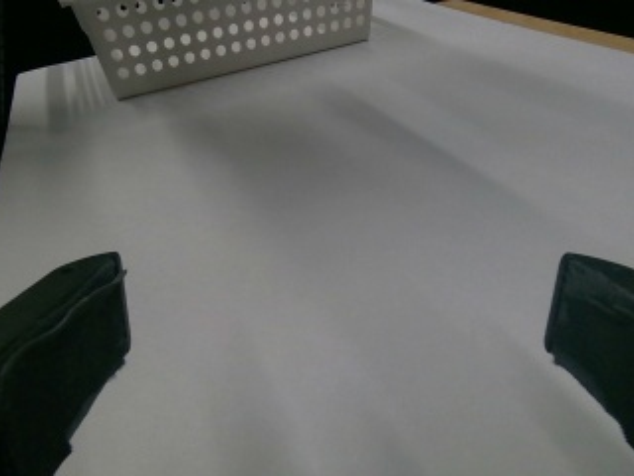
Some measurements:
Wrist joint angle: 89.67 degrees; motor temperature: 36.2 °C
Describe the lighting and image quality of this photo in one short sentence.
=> The photo is dim and slightly grainy, with soft shadows across the pale surface.
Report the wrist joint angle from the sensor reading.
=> 89.67 degrees
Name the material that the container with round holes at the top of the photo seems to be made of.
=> Plastic
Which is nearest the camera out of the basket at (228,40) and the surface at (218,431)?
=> The nearer to the camera, of the basket at (228,40) and the surface at (218,431), is the surface at (218,431).
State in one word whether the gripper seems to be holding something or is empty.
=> Empty
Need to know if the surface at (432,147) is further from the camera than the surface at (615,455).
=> yes
